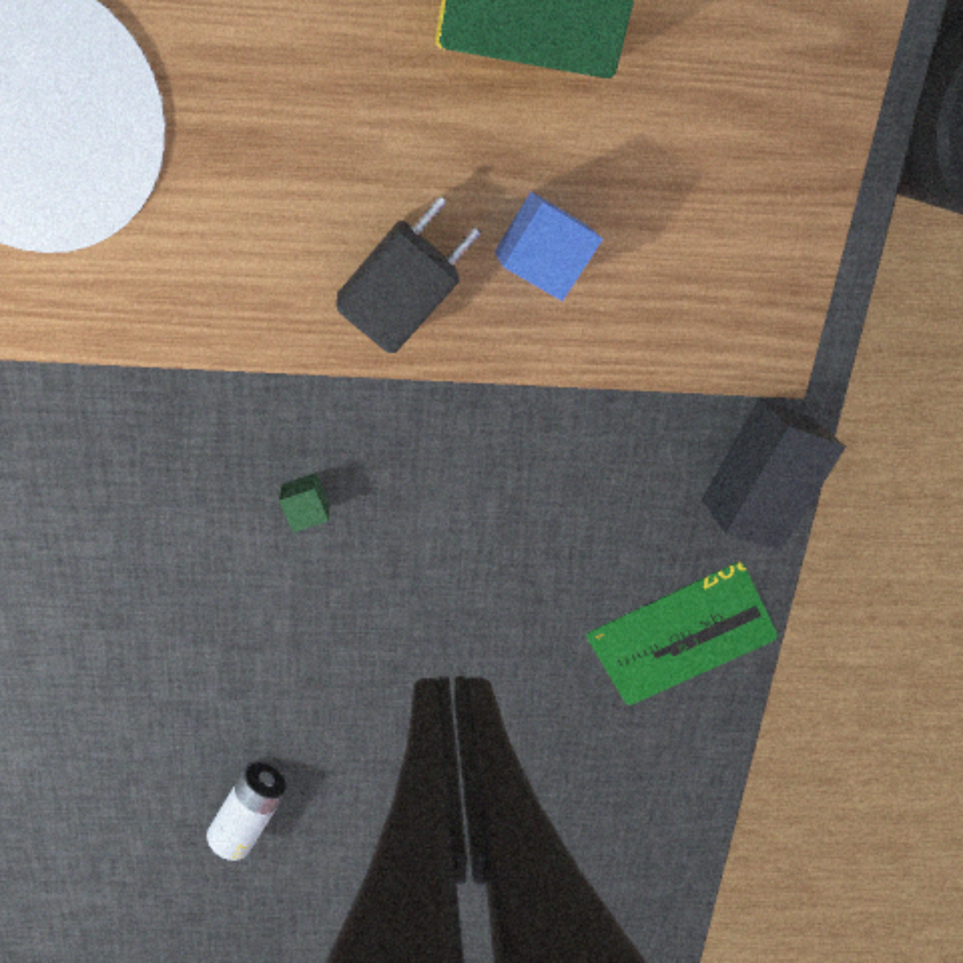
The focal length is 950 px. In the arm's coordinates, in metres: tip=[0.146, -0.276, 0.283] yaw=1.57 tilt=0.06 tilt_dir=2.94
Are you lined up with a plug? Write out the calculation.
Plug: at (402, 281)
Going straight down, the gripper lands at: (398, 276)
Offset right in the picture ≈ 0.001 m
Offset up in the picture ≈ -0.002 m
Picture right, in the arm's axes = (cos(yaw), sin(yaw)) = (cos(1.57), sin(1.57)) = (0.001, 1.000)
Picture up, in the arm's axes = (-sin(yaw), cos(yaw)) = (-1.000, 0.001)
Move = offset right * picture right + offset up * picture up = 0.001 * (0.001, 1.000) + (-0.002) * (-1.000, 0.001) = (0.002, 0.001) m
Target = tip + move = (0.146, -0.276) + (0.002, 0.001) = (0.148, -0.275) m
Length of the move = sqrt(0.002^2 + 0.001^2) = 0.002 m
Lined up (within 0.02 m)? 0.002 < 0.02, so yes
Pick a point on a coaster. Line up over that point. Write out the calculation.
Coaster: at (31, 119)
Going straight down, the gripper lands at: (398, 276)
Offset right in the picture ≈ -0.145 m
Offset up in the picture ≈ 0.059 m
Picture right, in the arm's axes = (cos(yaw), sin(yaw)) = (cos(1.57), sin(1.57)) = (0.001, 1.000)
Picture up, in the arm's axes = (-sin(yaw), cos(yaw)) = (-1.000, 0.001)
Move = offset right * picture right + offset up * picture up = -0.145 * (0.001, 1.000) + 0.059 * (-1.000, 0.001) = (-0.059, -0.145) m
Target = tip + move = (0.146, -0.276) + (-0.059, -0.145) = (0.087, -0.421) m
Length of the move = sqrt((-0.059)^2 + (-0.145)^2) = 0.157 m
Lined up already (within 0.02 m)? 0.157 >= 0.02, so no
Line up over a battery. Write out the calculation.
Battery: at (247, 811)
Going straight down, the gripper lands at: (398, 276)
Offset right in the picture ≈ -0.080 m
Offset up in the picture ≈ -0.285 m
Picture right, in the arm's axes = (cos(yaw), sin(yaw)) = (cos(1.57), sin(1.57)) = (0.001, 1.000)
Picture up, in the arm's axes = (-sin(yaw), cos(yaw)) = (-1.000, 0.001)
Move = offset right * picture right + offset up * picture up = -0.080 * (0.001, 1.000) + (-0.285) * (-1.000, 0.001) = (0.285, -0.080) m
Target = tip + move = (0.146, -0.276) + (0.285, -0.080) = (0.431, -0.356) m
Length of the move = sqrt(0.285^2 + (-0.080)^2) = 0.296 m
Lined up already (within 0.02 m)? 0.296 >= 0.02, so no
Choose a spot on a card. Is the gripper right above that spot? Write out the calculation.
Card: at (683, 634)
Going straight down, the gripper lands at: (398, 276)
Offset right in the picture ≈ 0.148 m
Offset up in the picture ≈ -0.193 m
Picture right, in the arm's axes = (cos(yaw), sin(yaw)) = (cos(1.57), sin(1.57)) = (0.001, 1.000)
Picture up, in the arm's axes = (-sin(yaw), cos(yaw)) = (-1.000, 0.001)
Move = offset right * picture right + offset up * picture up = 0.148 * (0.001, 1.000) + (-0.193) * (-1.000, 0.001) = (0.193, 0.148) m
Target = tip + move = (0.146, -0.276) + (0.193, 0.148) = (0.339, -0.128) m
Length of the move = sqrt(0.193^2 + 0.148^2) = 0.243 m
Lined up (within 0.02 m)? 0.243 >= 0.02, so no
